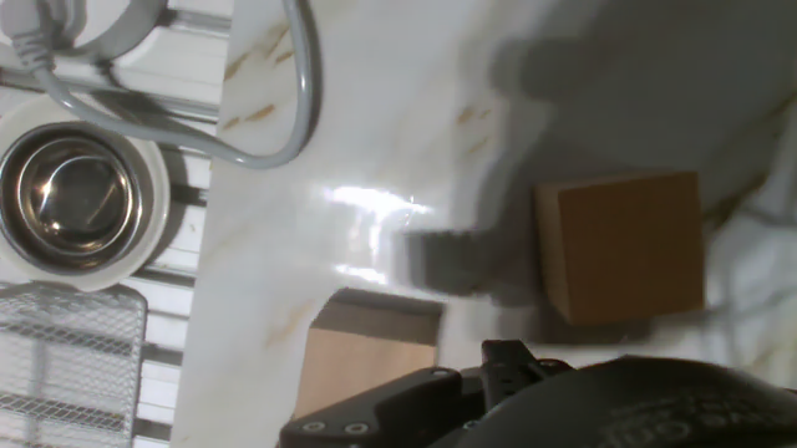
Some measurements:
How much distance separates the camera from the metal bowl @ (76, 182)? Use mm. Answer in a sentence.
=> The distance from the camera to the metal bowl @ (76, 182) comes out to 293 millimeters.
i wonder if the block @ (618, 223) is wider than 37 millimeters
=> yes
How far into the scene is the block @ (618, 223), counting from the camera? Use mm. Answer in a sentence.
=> The distance from the camera to the block @ (618, 223) comes out to 241 millimeters.
